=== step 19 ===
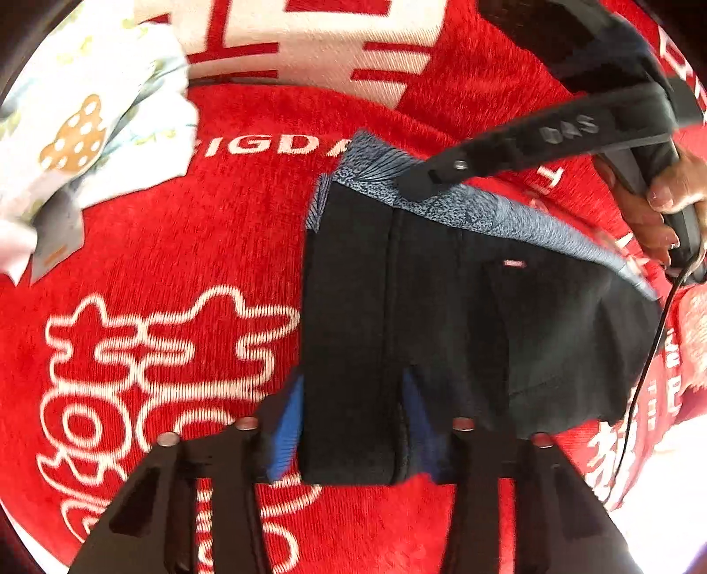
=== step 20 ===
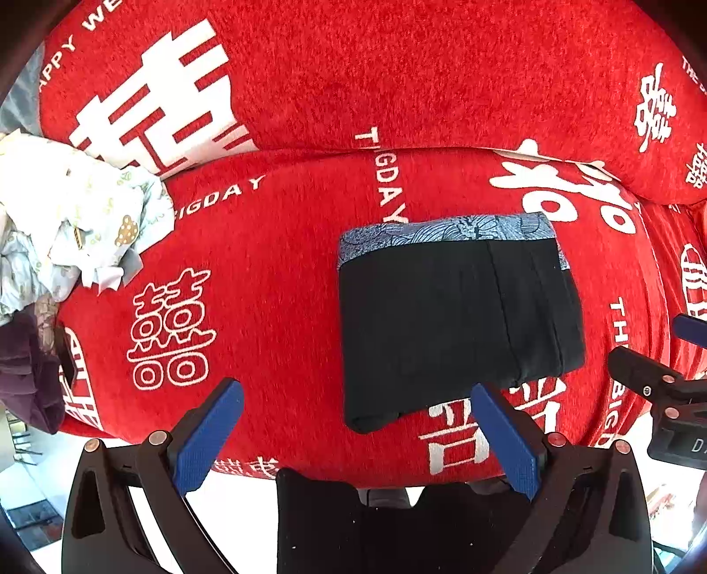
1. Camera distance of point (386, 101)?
29.6 centimetres
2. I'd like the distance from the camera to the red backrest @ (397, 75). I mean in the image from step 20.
25.5 centimetres
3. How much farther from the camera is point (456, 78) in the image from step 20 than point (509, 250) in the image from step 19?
6.0 centimetres
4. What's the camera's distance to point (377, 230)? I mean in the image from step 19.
15.4 centimetres
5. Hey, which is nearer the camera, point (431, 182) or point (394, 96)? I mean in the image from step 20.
Point (394, 96)
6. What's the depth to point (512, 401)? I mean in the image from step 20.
29.7 centimetres
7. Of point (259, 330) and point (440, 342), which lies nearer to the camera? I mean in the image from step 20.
Point (440, 342)
